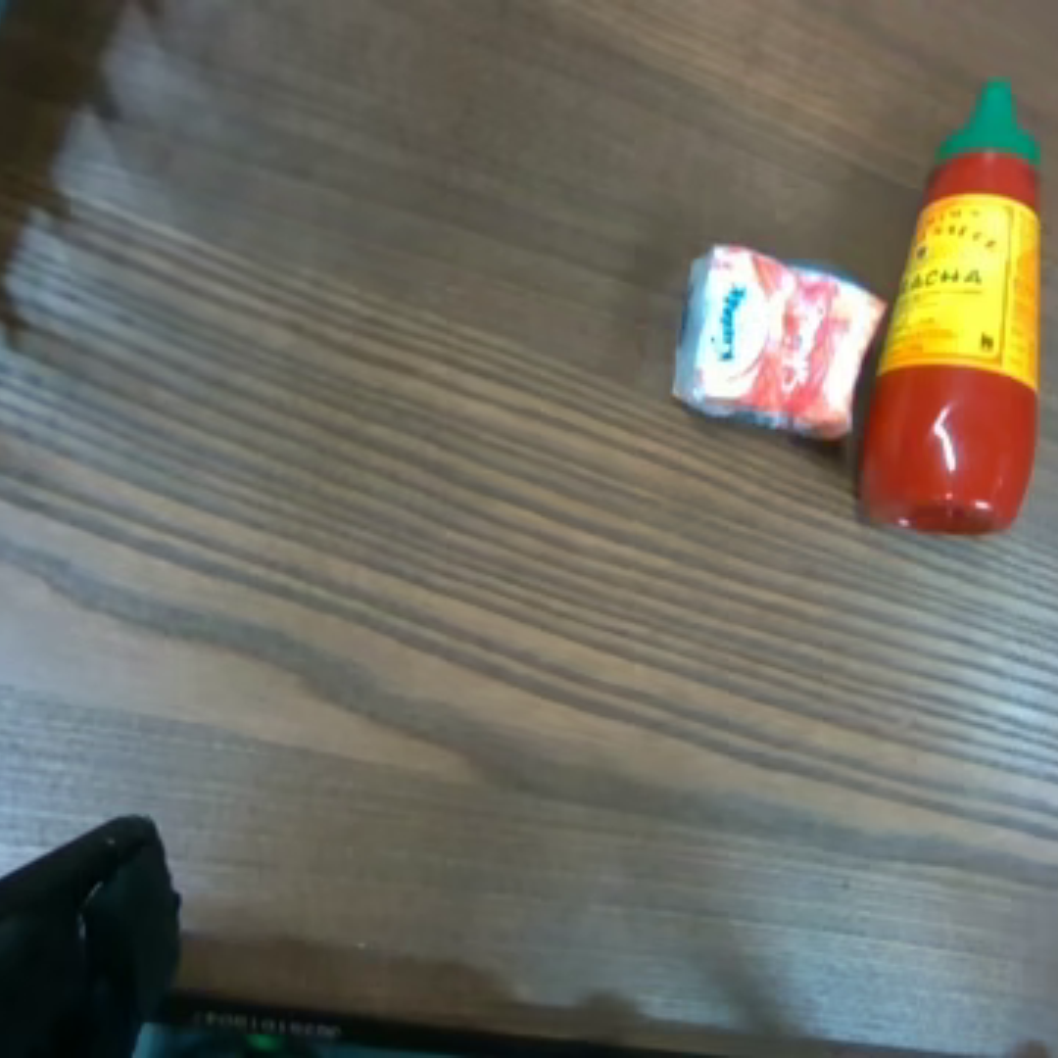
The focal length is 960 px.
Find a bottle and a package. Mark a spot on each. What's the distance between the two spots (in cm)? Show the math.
Bottle: at (950, 424), depth ≈ 33.4 cm
Package: at (783, 321), depth ≈ 33.5 cm
Difference in the image plane ≈ 6.9 cm
Depth difference = 33.5 - 33.4 = 0.1 cm
Total distance = sqrt(difference in the image plane^2 + depth difference^2) = sqrt(6.9^2 + 0.1^2) = 6.9 cm
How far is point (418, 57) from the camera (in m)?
0.33
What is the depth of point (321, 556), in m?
0.32
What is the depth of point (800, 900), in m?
0.37
